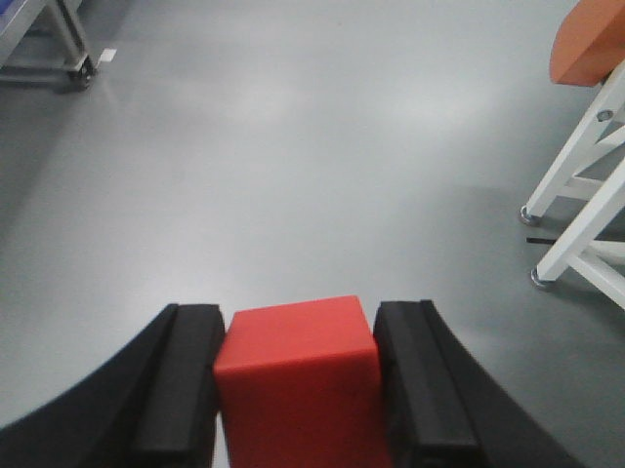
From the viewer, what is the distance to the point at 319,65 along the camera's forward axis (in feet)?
5.675

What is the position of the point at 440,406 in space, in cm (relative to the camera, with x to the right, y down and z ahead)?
(2.4, 3.3, 8.4)

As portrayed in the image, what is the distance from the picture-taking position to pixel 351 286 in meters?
1.237

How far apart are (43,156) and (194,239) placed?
0.591 meters

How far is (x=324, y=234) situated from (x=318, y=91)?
58.2 centimetres

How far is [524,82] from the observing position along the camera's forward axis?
1655 mm

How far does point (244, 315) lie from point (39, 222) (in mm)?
1424

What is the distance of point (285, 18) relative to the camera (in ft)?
6.206

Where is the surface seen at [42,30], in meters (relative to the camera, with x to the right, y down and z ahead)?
(-1.000, -0.708, 1.870)

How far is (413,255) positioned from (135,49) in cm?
127.8

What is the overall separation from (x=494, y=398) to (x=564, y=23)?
120.0 cm

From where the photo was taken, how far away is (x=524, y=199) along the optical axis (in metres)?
1.385

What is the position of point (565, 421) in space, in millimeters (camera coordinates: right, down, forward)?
(572, 451, 1052)

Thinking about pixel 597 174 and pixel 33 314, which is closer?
pixel 33 314

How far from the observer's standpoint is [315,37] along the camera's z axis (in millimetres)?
1818

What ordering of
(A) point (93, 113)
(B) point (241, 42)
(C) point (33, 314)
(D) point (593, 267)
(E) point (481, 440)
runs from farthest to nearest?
(B) point (241, 42), (A) point (93, 113), (C) point (33, 314), (D) point (593, 267), (E) point (481, 440)

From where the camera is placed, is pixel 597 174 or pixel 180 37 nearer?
pixel 597 174

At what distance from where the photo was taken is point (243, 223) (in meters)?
1.350

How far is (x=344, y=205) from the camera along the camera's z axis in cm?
138.2

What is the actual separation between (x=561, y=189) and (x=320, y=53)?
3.137 ft

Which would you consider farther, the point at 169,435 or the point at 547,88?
the point at 547,88

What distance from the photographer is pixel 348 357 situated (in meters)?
0.106

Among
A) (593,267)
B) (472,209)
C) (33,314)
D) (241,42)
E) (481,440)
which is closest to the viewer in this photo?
(481,440)
